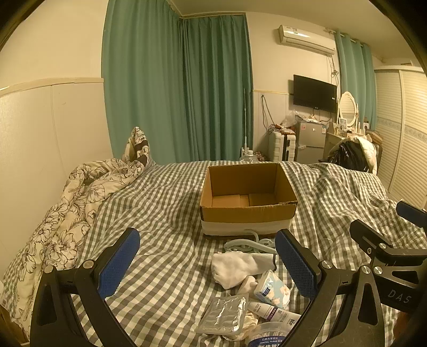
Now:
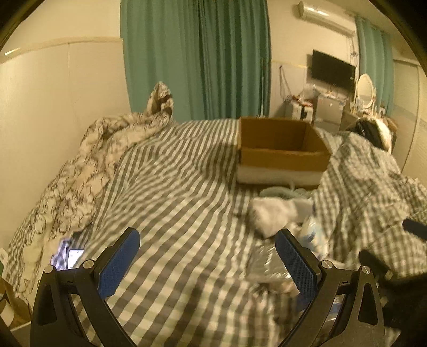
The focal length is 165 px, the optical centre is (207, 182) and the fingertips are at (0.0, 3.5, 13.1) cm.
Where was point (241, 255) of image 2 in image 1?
[198, 306]
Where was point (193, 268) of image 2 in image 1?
[147, 319]
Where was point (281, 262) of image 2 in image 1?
[230, 316]
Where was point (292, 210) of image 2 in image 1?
[251, 264]
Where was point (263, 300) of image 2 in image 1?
[215, 345]
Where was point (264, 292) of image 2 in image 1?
[217, 339]
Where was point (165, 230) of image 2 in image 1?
[127, 287]
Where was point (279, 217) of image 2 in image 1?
[237, 273]
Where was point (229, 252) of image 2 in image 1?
[184, 305]
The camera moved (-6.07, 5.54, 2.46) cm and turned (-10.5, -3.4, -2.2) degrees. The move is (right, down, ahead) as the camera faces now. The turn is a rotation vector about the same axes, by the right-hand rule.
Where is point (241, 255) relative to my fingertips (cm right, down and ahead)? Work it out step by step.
In image 1: (198, 306)
Lens distortion: too large to triangulate
Depth by eye ≈ 23.3 cm
Right of the camera ≈ 5.2 cm
Down from the camera ≈ 11.2 cm
From the fingertips = (right, down, depth) - fingertips = (5.2, 11.2, 23.3) - (0.0, 3.5, 13.1) = (5.2, 7.7, 10.2) cm
Between the fingers? no
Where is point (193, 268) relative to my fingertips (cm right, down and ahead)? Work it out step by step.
In image 1: (147, 319)
Lens distortion: too large to triangulate
Depth by eye ≈ 15.8 cm
Right of the camera ≈ -1.5 cm
Down from the camera ≈ 9.1 cm
From the fingertips = (right, down, depth) - fingertips = (-1.5, 9.1, 15.8) - (0.0, 3.5, 13.1) = (-1.5, 5.6, 2.7) cm
Between the fingers? no
